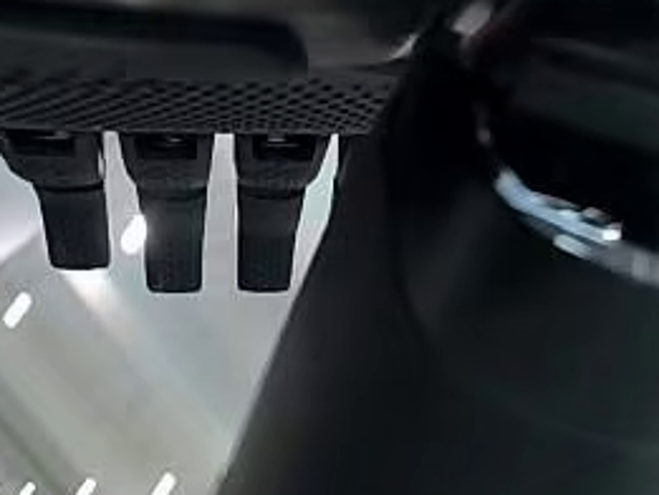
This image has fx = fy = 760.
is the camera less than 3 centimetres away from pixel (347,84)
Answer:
no
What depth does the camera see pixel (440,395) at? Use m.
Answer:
0.063 metres
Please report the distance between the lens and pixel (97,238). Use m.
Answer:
0.160 metres
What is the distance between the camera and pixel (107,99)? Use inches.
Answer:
3.0 inches
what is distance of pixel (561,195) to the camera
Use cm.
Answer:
6.1 centimetres
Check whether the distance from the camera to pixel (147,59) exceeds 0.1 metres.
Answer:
no
